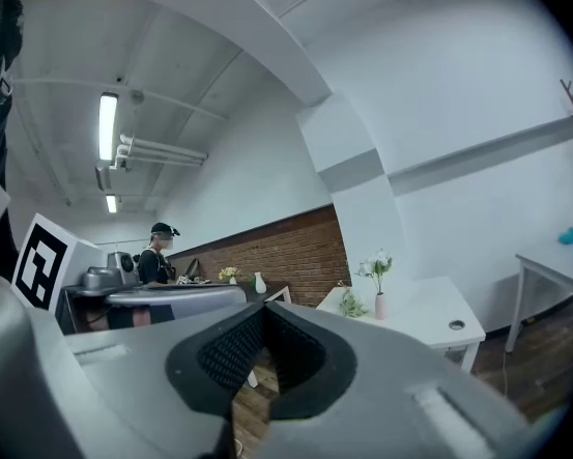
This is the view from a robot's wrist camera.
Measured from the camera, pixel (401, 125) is 84 centimeters away.
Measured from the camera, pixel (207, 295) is 9 centimeters away.
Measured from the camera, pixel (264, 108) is 149 centimeters away.
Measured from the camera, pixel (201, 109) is 159 centimeters away.
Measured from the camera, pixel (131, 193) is 284 centimeters away.
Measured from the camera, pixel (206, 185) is 223 centimeters away.
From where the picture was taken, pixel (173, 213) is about 324 centimeters away.
